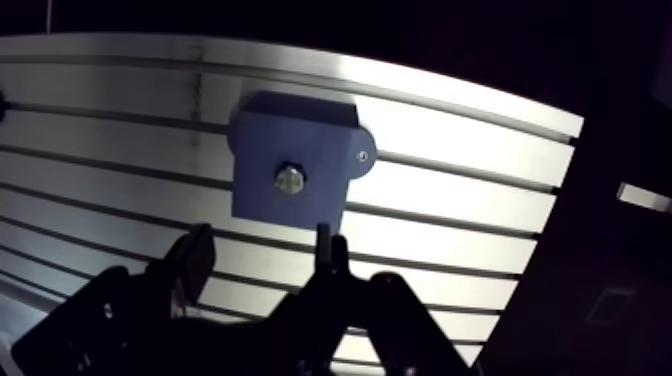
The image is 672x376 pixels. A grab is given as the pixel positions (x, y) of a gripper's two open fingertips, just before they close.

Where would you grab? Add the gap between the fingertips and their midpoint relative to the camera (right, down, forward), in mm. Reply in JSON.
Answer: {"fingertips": [[231, 152], [360, 173]], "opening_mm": 90, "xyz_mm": [-25, -24, 259]}

